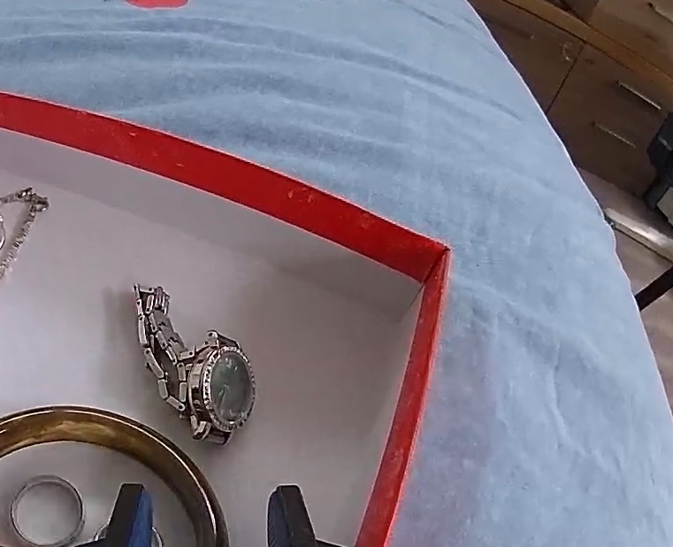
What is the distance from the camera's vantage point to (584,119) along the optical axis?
1.478 meters

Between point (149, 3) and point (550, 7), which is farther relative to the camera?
point (550, 7)

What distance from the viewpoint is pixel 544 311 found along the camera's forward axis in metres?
0.228

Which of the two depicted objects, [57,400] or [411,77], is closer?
[57,400]

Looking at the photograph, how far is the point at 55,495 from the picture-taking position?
11.8 cm

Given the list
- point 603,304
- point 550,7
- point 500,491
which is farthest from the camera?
point 550,7

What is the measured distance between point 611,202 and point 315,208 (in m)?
1.608

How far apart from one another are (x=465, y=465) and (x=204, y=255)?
0.361 ft

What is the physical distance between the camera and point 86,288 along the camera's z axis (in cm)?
16.2

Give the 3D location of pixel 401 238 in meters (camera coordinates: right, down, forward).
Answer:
(0.020, -0.011, 0.165)

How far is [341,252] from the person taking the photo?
6.84 inches

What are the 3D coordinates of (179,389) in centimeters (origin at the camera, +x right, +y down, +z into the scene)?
(-4.3, 3.2, 14.2)

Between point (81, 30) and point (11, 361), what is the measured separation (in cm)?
23.4

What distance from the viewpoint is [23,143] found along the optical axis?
17.5 centimetres

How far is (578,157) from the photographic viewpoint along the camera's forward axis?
1.576 m

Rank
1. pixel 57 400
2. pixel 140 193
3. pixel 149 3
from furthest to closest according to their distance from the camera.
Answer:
pixel 149 3
pixel 140 193
pixel 57 400

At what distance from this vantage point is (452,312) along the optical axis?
202 millimetres

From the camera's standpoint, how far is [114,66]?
0.257 m

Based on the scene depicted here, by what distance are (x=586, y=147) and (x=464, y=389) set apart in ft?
5.296

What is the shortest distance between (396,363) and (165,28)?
255 mm

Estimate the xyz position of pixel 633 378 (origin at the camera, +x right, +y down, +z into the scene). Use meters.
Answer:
(0.145, 0.042, 0.230)

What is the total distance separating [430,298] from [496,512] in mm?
69

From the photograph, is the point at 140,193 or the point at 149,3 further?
the point at 149,3
